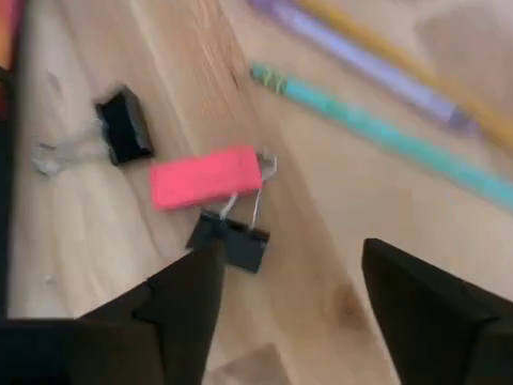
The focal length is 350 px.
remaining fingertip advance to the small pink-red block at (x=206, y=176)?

around 0.051 m

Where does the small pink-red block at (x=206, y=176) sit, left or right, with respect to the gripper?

left

